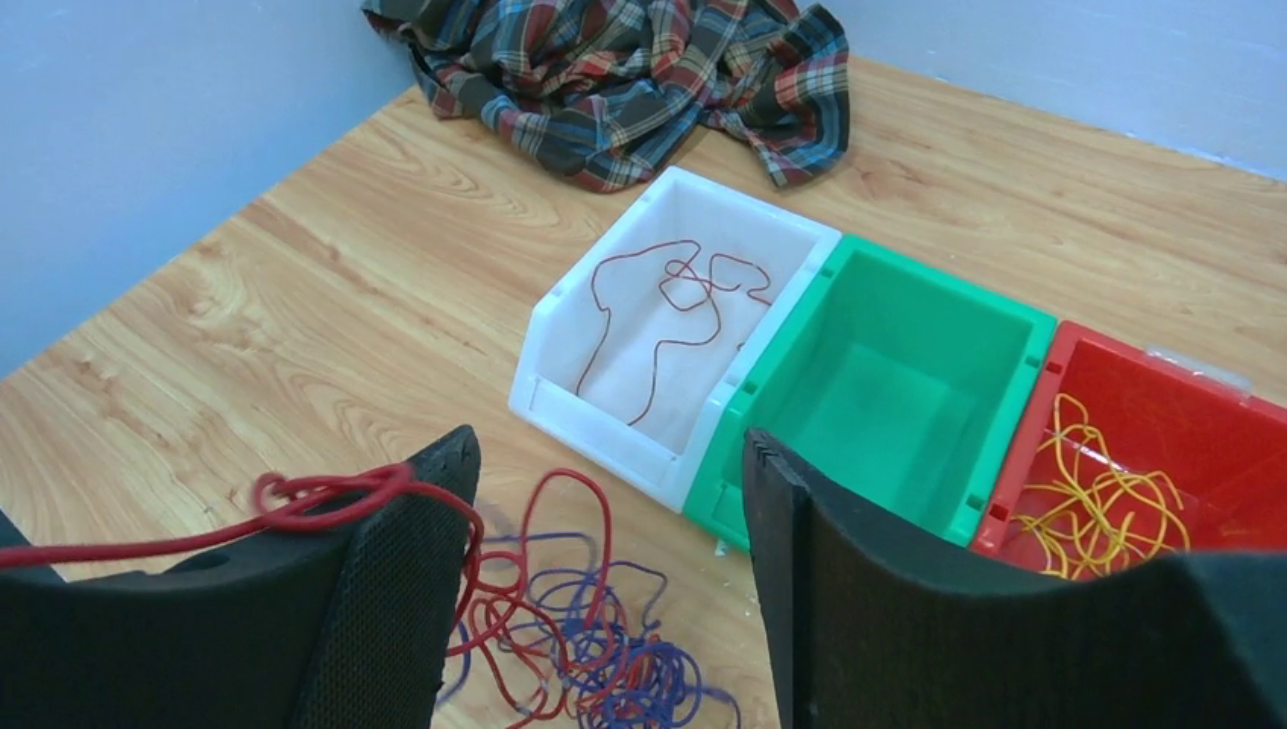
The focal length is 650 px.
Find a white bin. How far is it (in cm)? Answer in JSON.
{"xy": [650, 451], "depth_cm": 34.6}
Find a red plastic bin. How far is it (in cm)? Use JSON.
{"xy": [1190, 429], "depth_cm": 32.6}
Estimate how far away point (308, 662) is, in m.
0.07
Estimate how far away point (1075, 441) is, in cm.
36.1
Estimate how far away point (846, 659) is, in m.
0.08
